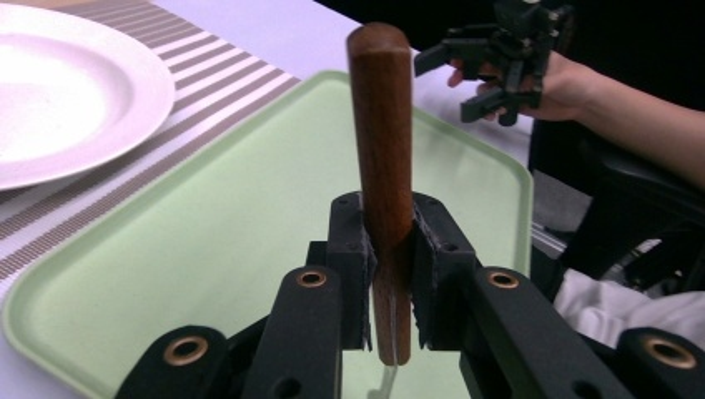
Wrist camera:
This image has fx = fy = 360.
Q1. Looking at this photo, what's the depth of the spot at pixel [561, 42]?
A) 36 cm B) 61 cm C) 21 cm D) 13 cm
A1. A

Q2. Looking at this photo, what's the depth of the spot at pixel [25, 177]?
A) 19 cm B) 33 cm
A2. A

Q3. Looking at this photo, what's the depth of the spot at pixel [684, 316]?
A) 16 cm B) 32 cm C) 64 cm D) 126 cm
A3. B

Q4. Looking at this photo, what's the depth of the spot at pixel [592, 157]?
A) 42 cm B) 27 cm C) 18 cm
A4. A

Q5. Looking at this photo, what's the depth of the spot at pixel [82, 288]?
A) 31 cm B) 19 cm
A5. B

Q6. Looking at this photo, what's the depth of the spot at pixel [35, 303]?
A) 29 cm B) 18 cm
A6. B

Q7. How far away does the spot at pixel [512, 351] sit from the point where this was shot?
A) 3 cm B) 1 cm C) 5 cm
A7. C

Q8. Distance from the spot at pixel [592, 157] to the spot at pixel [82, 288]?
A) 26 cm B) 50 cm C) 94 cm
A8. B

